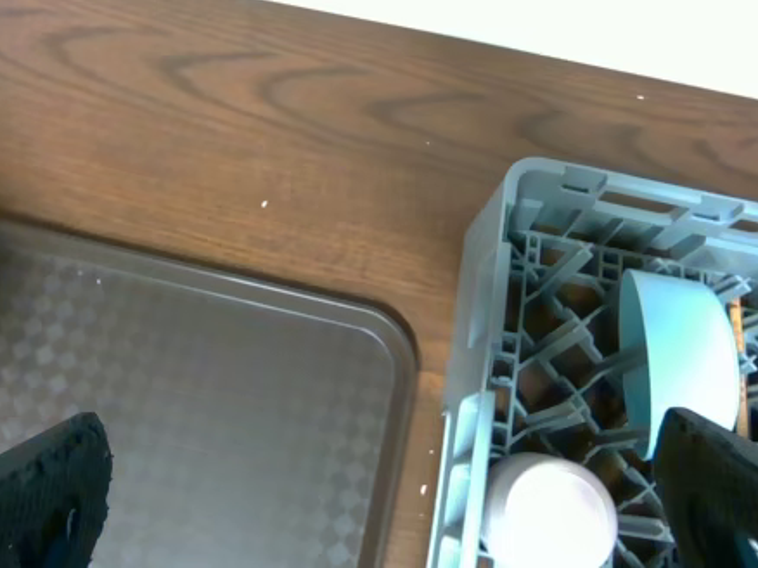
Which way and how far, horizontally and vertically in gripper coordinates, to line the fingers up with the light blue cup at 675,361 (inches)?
Right: 6.5 in, down: 4.2 in.

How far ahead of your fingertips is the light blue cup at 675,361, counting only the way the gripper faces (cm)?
18.0 cm.

